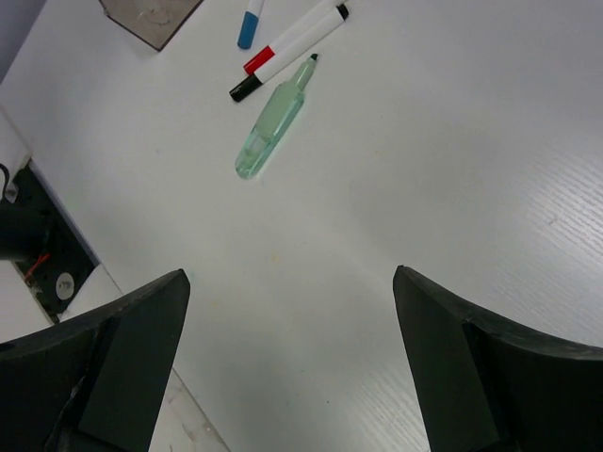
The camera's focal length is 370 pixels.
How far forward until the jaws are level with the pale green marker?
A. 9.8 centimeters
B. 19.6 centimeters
B.

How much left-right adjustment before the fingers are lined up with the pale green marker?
left by 0.8 centimeters

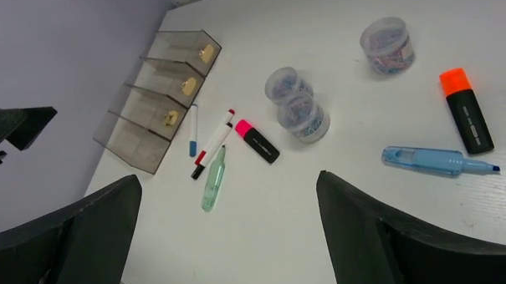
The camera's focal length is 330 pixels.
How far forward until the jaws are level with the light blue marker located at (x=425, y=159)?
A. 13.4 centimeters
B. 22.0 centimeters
A.

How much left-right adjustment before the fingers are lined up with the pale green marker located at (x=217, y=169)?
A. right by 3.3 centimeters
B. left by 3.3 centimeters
B.

